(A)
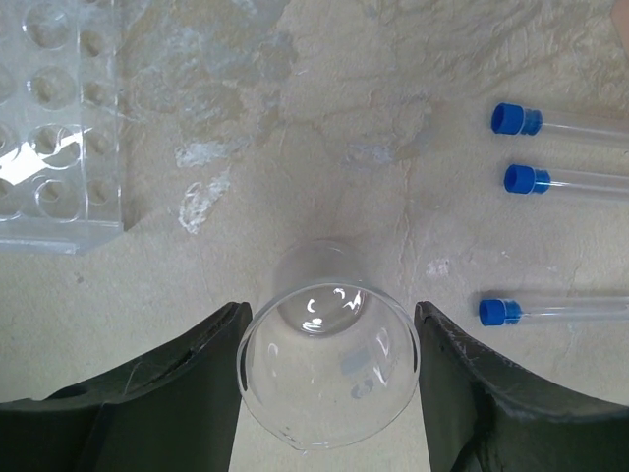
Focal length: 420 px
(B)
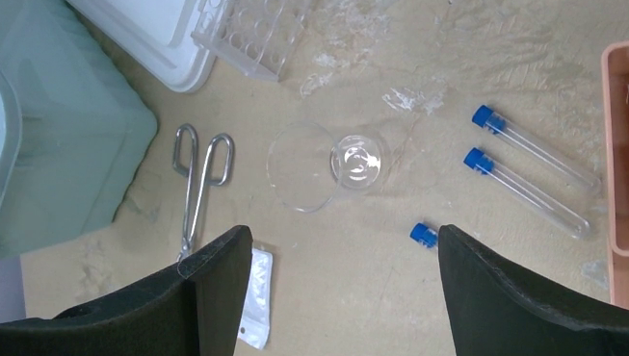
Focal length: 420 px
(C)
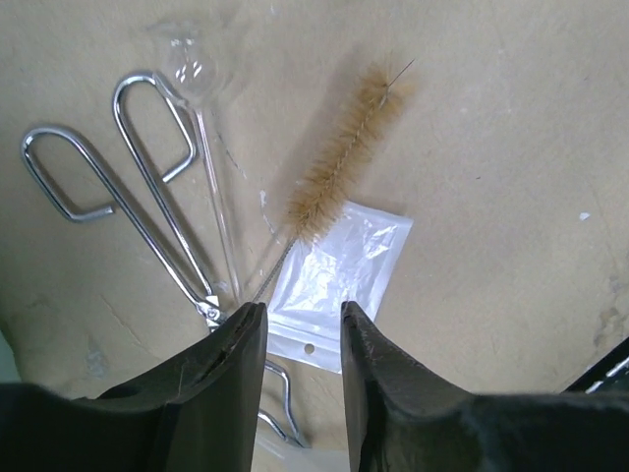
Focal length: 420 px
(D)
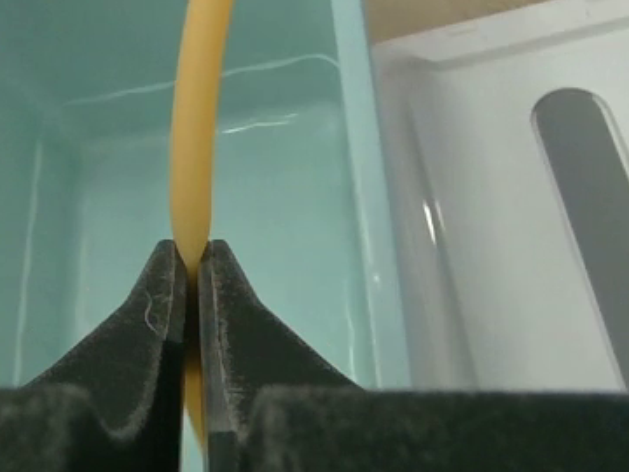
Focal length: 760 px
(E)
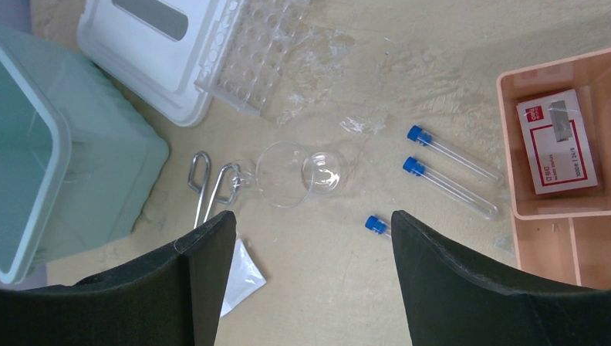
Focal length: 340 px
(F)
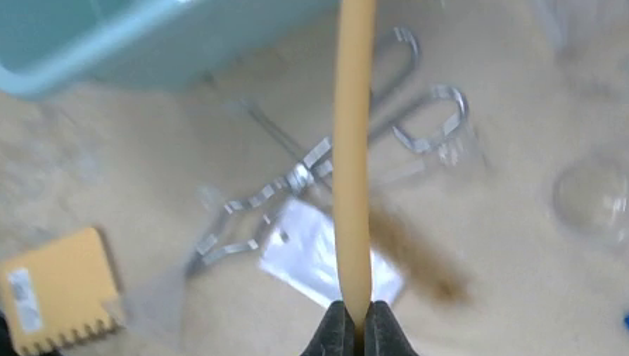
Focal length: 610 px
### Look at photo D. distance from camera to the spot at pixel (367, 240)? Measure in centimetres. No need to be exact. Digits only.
25

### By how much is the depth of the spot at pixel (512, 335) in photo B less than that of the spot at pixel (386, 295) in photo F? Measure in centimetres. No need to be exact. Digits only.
33

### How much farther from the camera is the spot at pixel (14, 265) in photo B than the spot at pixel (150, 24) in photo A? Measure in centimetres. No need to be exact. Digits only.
53

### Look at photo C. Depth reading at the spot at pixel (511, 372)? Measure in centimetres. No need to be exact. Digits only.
27

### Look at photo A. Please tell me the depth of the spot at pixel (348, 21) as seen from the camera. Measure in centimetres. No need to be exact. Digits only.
17

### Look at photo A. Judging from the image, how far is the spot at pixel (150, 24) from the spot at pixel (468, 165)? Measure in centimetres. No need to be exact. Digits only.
15

